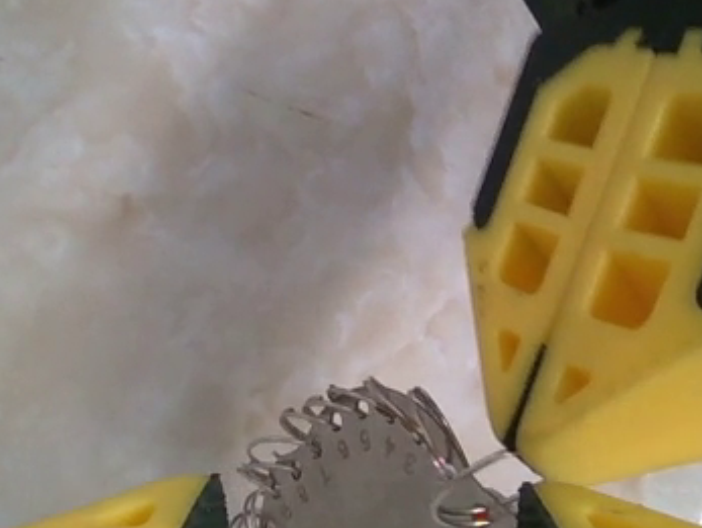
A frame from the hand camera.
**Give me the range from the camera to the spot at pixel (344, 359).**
10.6 inches

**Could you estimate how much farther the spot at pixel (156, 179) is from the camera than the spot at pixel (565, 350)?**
7.1 inches

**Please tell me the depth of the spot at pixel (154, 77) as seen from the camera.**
12.4 inches

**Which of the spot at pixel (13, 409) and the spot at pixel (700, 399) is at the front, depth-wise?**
the spot at pixel (700, 399)

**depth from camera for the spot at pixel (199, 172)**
11.7 inches

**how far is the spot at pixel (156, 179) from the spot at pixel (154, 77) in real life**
1.9 inches

